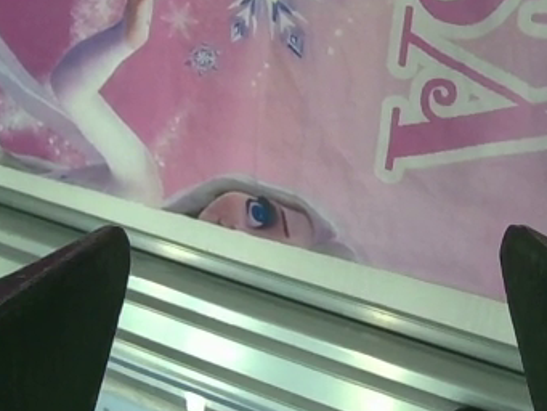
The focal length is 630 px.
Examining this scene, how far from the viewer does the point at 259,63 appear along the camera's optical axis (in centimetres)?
26.7

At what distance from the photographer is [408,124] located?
25.0 centimetres

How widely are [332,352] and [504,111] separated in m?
0.15

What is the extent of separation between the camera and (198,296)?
0.34m

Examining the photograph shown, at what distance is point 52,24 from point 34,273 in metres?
0.23

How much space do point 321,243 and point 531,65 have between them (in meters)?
0.12

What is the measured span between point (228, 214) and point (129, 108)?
7.0 cm

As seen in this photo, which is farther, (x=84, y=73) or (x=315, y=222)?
(x=84, y=73)

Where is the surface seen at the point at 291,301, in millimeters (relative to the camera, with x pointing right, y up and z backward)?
(9, -47, -320)

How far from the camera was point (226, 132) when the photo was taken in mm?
288

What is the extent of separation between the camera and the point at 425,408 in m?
0.31

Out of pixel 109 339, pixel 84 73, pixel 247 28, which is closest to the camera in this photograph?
pixel 109 339

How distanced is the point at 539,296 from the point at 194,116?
201mm

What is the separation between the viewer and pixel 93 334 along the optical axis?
13.2cm

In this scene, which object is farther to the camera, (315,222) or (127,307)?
(127,307)

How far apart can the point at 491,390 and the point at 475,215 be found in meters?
0.09

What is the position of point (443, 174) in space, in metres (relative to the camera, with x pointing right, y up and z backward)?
(0.069, 0.013, -0.251)

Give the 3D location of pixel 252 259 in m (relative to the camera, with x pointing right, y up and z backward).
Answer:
(-0.010, -0.026, -0.315)

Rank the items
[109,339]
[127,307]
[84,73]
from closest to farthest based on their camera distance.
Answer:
[109,339], [84,73], [127,307]

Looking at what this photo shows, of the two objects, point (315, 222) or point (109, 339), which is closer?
point (109, 339)

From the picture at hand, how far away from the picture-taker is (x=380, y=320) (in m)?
0.30

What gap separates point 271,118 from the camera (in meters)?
0.28

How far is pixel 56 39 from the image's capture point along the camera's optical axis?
31.0 cm
